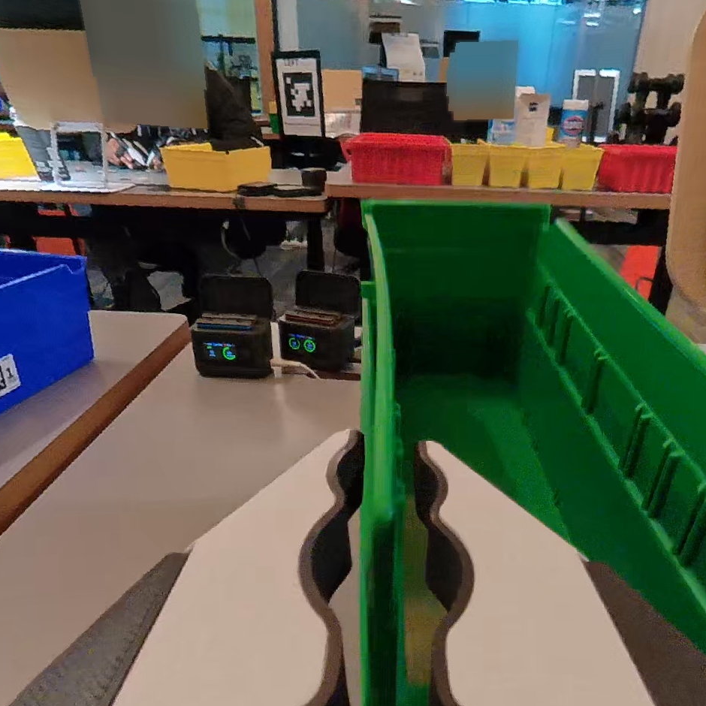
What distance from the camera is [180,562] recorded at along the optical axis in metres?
0.091

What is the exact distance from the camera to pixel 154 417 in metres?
0.566

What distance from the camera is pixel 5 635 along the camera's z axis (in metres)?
0.313

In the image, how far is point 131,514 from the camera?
1.387 feet

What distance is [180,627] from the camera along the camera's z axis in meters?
0.077

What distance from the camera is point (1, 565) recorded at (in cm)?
37.0

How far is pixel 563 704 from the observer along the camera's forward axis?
6.2cm

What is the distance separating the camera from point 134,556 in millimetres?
377

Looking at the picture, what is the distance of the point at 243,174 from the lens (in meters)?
1.984
